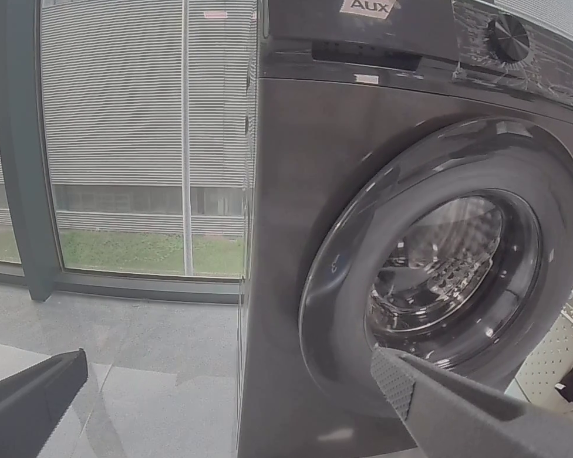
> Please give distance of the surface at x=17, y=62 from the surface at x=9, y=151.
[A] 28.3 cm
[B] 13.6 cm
[A]
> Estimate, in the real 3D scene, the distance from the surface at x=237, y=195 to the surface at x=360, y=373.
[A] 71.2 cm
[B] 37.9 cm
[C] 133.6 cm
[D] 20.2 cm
[A]
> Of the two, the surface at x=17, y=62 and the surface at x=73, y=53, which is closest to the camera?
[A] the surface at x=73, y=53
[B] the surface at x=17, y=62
[B]
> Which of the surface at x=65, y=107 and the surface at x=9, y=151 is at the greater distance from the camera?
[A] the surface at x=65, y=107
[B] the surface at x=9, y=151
[A]
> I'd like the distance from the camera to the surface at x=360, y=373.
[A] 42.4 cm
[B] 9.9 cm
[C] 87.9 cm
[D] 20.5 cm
[A]
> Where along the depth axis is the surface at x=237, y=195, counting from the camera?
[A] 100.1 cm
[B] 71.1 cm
[A]
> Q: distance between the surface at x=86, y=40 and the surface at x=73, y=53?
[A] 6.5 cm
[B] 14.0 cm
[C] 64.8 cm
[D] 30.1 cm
[A]
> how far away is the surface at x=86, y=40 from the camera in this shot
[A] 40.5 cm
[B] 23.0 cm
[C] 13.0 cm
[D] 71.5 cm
[D]
